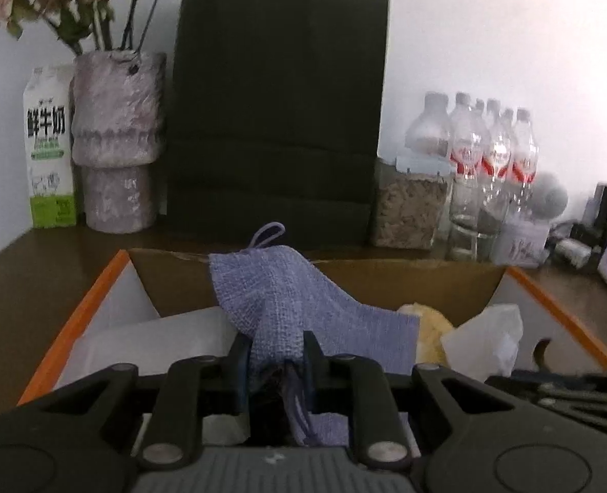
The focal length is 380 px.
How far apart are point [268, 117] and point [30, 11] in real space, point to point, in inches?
Approximately 13.3in
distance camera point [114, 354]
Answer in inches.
Approximately 6.3in
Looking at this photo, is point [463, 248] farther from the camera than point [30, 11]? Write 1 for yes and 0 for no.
1
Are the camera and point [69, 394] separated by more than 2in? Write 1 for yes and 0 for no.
1
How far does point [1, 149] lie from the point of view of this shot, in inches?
Approximately 19.8in
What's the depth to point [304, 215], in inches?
Approximately 18.8in
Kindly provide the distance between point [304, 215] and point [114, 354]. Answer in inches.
Approximately 13.4in
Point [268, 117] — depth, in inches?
Approximately 17.0in
